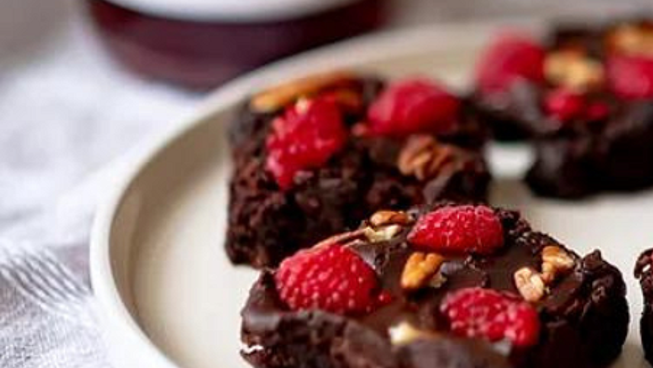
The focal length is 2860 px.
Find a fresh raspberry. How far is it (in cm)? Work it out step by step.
Position in the image: (327, 281)
Opposite edges: (275, 274), (378, 287)
Span in pixels = √((378 - 275)² + (287 - 274)²) = 104 px
Actual span ≈ 1.9 cm
Depth = focal length · actual span / span in pixels = 2860 · 1.9 / 104 = 52.2 cm
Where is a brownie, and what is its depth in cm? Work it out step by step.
Position in the image: (436, 335)
Opposite edges: (242, 329), (624, 332)
Span in pixels = √((624 - 242)² + (332 - 329)²) = 382 px
Actual span ≈ 7.1 cm
Depth = focal length · actual span / span in pixels = 2860 · 7.1 / 382 = 53.2 cm
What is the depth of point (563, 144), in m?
0.622
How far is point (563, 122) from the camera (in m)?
0.627
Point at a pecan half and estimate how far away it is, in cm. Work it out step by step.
Position in the image: (300, 90)
Opposite edges: (251, 105), (354, 74)
Span in pixels = √((354 - 251)² + (105 - 74)²) = 108 px
Actual span ≈ 2.3 cm
Depth = focal length · actual span / span in pixels = 2860 · 2.3 / 108 = 60.9 cm
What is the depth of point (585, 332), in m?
0.539
